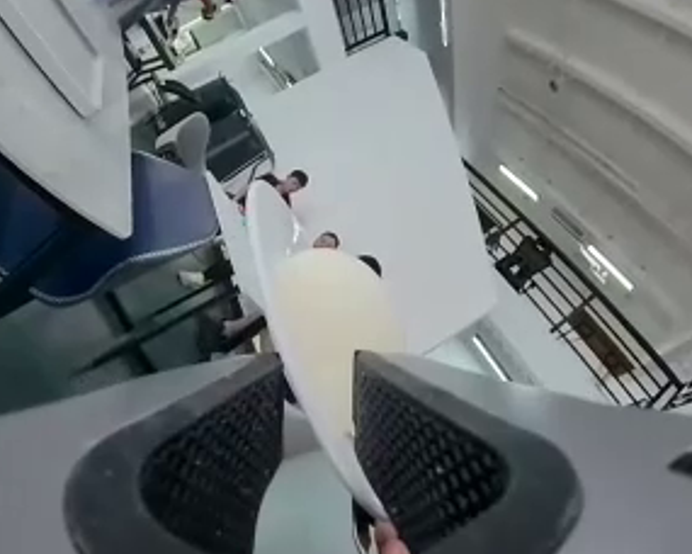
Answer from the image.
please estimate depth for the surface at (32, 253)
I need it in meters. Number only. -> 0.50
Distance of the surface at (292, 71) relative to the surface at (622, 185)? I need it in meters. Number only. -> 5.49
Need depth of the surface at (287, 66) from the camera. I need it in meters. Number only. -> 4.90
